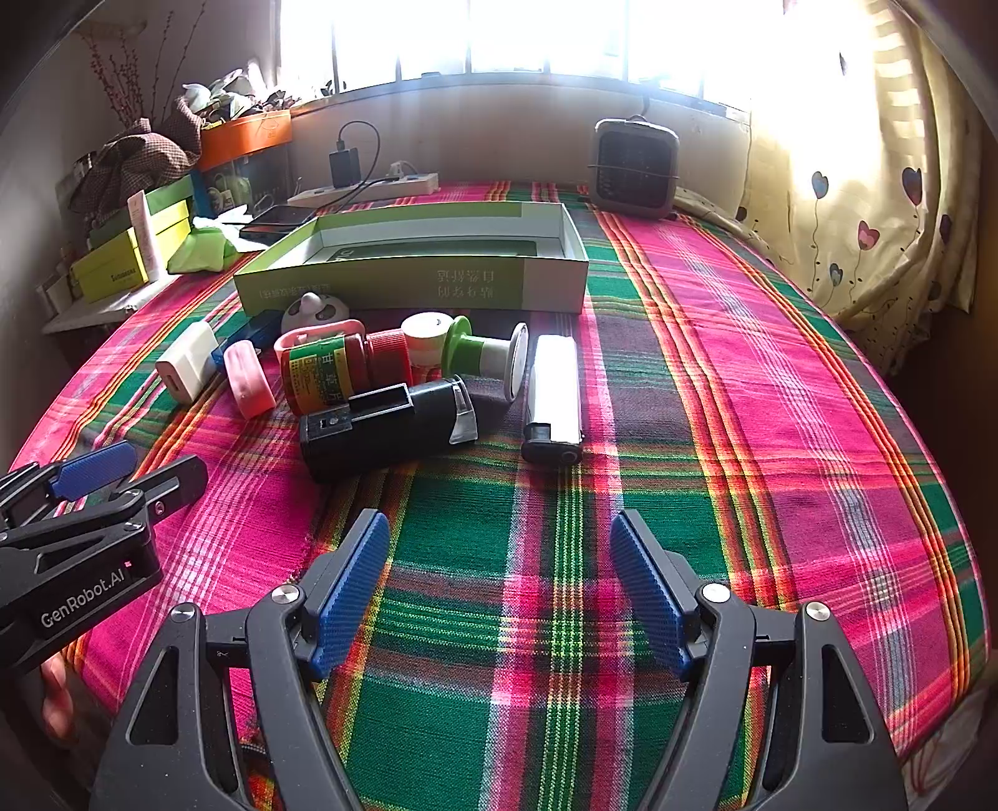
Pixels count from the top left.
**What would you say the width of the white lighter at [554, 400] is (centimeters)? Return JSON.**
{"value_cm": 2.2}

**quick check: the white lighter at [554, 400] or the small heater at [634, 166] closer to cam? Return JSON.**
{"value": "white lighter"}

**Looking at this photo, what's the depth of the black cylinder at [386, 428] (centimeters)? Return JSON.**
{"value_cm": 13.1}

